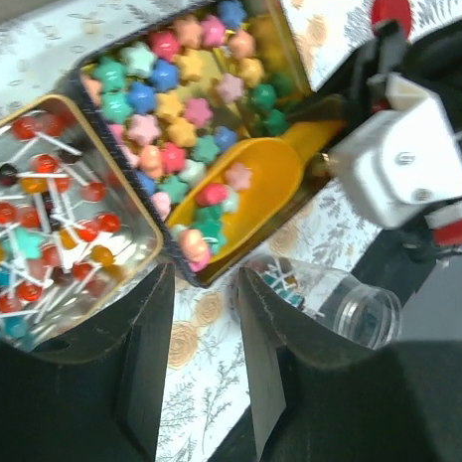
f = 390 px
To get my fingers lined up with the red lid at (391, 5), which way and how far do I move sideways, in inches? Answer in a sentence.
Lining my fingers up with the red lid at (391, 5) takes a sideways move of 8.0 in to the right.

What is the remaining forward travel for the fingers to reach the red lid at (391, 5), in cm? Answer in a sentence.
The red lid at (391, 5) lies ahead of the gripper tips, along the gripper axis, by 38.3 cm.

